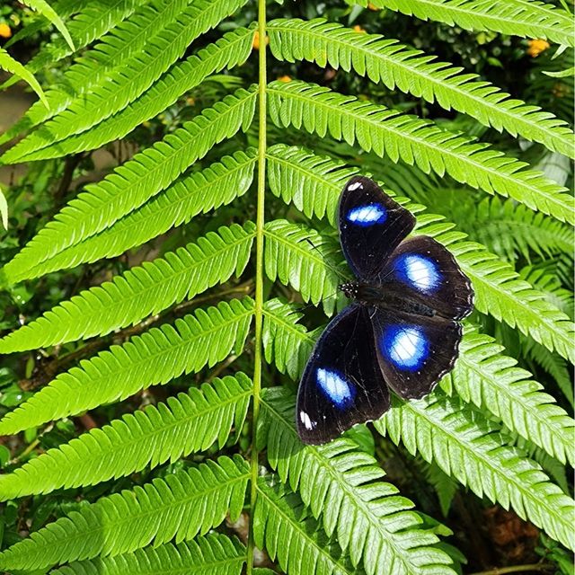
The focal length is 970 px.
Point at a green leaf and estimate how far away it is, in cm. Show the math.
Pixel: (413, 143)
Edges: (268, 89), (572, 202)
Size in the image = √((572 − 268)² + (202 − 89)²) = 324 px
Actual size ≈ 9.3 cm
Depth = focal length × actual size ÷ size in the image = 970 × 9.3 ÷ 324 = 27.8 cm
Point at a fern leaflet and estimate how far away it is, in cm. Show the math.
Pixel: (416, 78)
Edges: (268, 24), (572, 137)
Size in the image = √((572 − 268)² + (137 − 24)²) = 324 px
Actual size ≈ 9.5 cm
Depth = focal length × actual size ÷ size in the image = 970 × 9.5 ÷ 324 = 28.4 cm
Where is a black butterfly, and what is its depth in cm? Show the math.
Pixel: (383, 319)
Edges: (331, 439), (410, 213)
Size in the image = √((410 − 331)² + (439 − 213)²) = 239 px
Actual size ≈ 6.6 cm
Depth = focal length × actual size ÷ size in the image = 970 × 6.6 ÷ 239 = 26.8 cm
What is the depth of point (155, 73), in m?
0.30
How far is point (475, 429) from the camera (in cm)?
24.8
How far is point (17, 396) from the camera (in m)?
0.34
